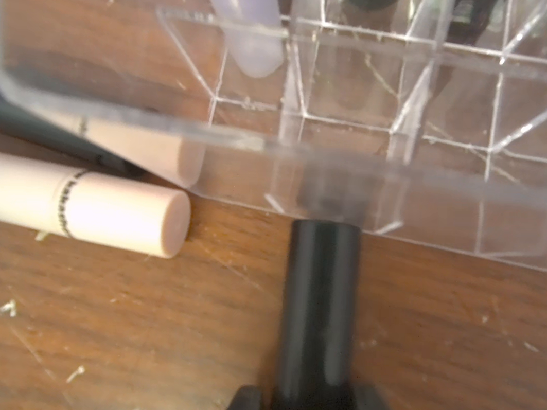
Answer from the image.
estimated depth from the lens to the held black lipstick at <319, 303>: 86 millimeters
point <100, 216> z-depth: 99 millimeters
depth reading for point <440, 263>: 105 millimeters
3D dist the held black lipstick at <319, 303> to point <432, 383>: 46 millimeters
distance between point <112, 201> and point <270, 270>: 50 millimeters
